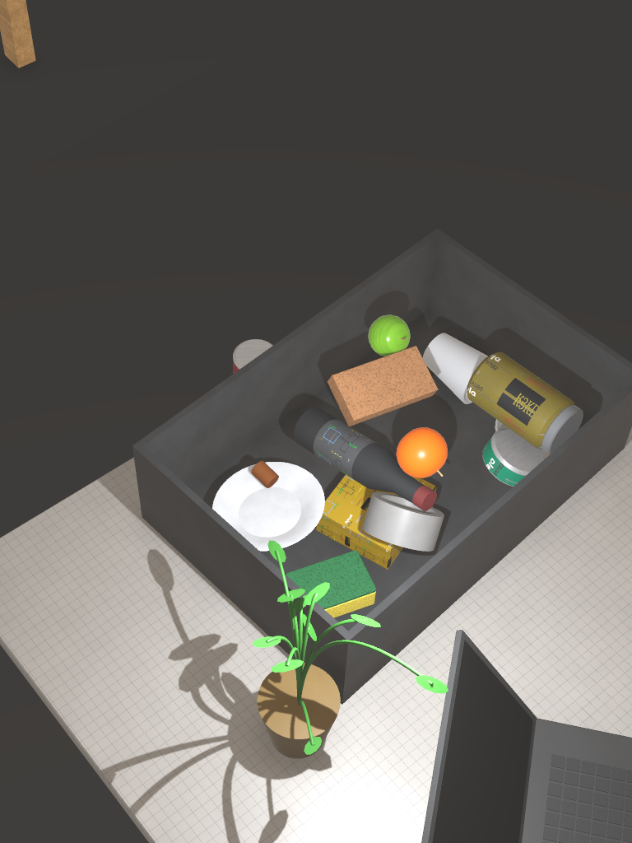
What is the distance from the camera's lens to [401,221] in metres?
3.455

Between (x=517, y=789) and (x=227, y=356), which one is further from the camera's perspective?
(x=227, y=356)

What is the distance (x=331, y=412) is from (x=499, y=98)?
6.738ft

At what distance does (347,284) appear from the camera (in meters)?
3.310

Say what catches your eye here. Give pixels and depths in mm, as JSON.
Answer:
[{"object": "box", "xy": [382, 385], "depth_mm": 1865}, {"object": "cylinder", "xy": [265, 474], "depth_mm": 1863}]

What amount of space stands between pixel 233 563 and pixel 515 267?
185.1cm

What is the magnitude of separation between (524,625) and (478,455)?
0.285 m

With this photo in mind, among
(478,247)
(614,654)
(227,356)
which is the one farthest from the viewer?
(478,247)

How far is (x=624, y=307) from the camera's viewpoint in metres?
3.289

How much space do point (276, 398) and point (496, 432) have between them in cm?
32.5

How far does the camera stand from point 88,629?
1.768 meters

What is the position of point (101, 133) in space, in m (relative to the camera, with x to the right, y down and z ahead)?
(-0.588, -0.789, 3.632)

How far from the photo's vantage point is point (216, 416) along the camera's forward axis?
6.044 ft

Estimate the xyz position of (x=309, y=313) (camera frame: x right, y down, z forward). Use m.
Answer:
(-0.015, -0.265, 3.247)

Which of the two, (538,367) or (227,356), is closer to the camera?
(538,367)

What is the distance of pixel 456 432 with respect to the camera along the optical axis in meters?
1.985

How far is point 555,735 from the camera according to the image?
168.1 cm

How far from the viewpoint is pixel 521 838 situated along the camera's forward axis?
1596mm
